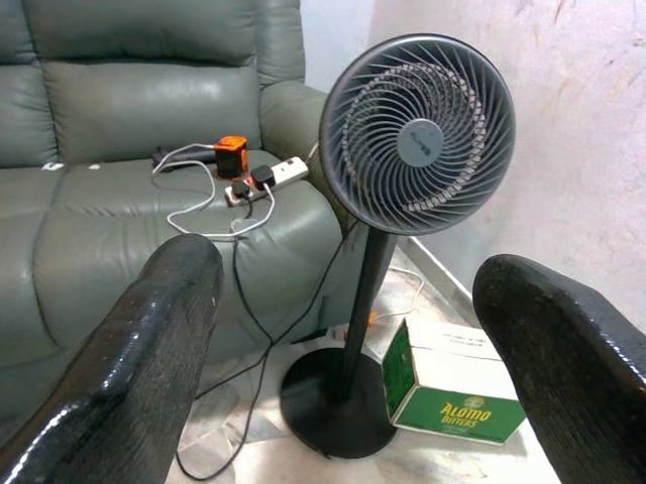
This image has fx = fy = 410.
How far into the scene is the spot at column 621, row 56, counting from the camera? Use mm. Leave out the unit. 800
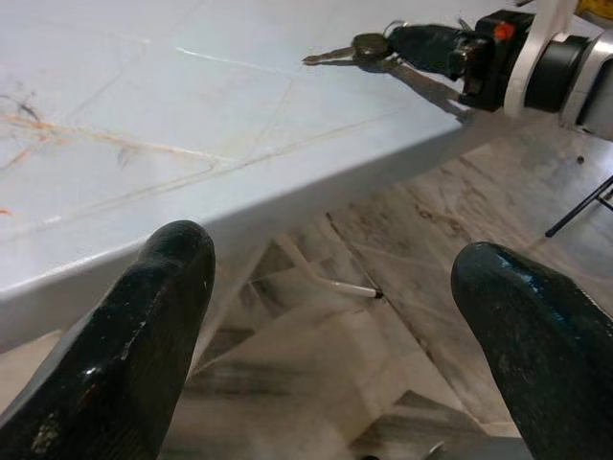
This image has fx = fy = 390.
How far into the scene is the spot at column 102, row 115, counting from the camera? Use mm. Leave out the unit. 229
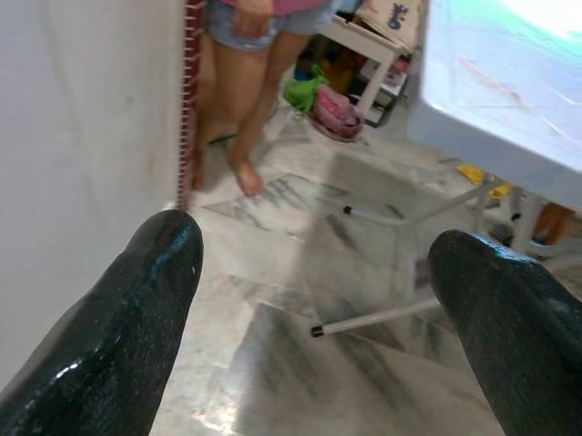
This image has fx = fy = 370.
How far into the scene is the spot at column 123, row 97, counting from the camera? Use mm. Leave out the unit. 614
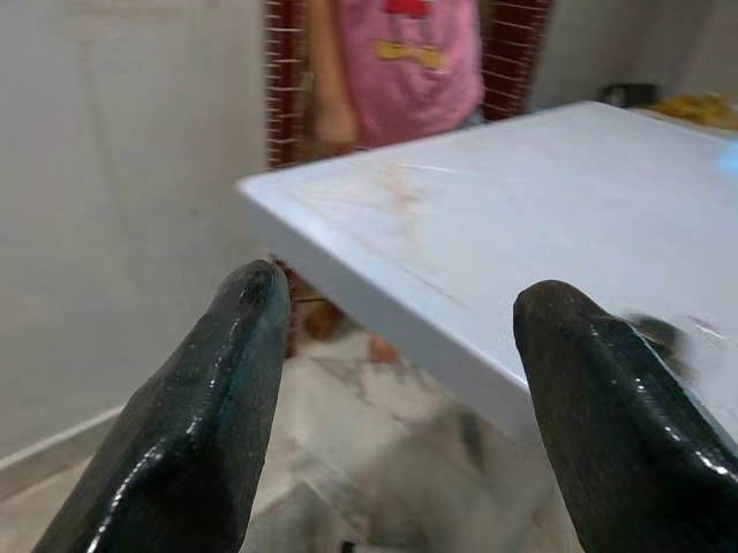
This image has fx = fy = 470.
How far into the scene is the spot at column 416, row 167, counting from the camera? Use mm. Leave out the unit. 500
